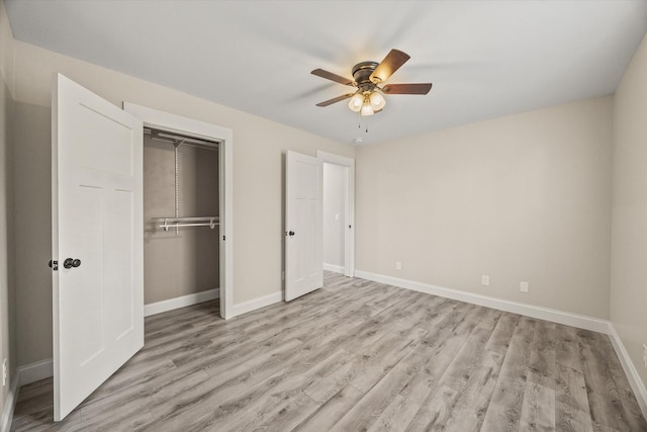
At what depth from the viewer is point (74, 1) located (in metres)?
1.53

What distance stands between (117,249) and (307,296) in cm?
245

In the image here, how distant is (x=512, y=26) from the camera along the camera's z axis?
1.69 meters

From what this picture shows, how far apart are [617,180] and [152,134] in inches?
195

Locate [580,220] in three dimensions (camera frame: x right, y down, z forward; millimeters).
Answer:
(2828, 44, 2838)

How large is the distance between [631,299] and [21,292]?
4.62 m

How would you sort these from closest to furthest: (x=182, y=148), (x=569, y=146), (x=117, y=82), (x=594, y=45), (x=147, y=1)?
(x=147, y=1), (x=594, y=45), (x=117, y=82), (x=569, y=146), (x=182, y=148)

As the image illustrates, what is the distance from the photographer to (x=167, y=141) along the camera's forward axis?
332 centimetres

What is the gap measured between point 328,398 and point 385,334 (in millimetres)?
1110

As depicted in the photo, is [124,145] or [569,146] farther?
[569,146]

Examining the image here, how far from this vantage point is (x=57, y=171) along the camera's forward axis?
1583 mm

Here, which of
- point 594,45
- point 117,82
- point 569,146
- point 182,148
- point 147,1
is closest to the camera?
point 147,1

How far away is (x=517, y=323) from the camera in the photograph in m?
2.97

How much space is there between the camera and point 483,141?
347 centimetres

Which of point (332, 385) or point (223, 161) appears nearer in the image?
point (332, 385)

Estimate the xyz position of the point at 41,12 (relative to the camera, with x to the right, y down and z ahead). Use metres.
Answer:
(-1.76, -1.27, 1.61)

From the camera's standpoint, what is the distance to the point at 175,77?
2.40 m

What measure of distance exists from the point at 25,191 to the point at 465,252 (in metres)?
4.61

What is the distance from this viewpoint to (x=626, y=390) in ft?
6.13

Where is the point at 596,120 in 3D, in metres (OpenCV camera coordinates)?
(2.90, -1.01, 2.73)

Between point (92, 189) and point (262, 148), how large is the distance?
194cm

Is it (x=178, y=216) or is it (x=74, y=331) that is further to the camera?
(x=178, y=216)

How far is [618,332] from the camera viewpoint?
2381 millimetres
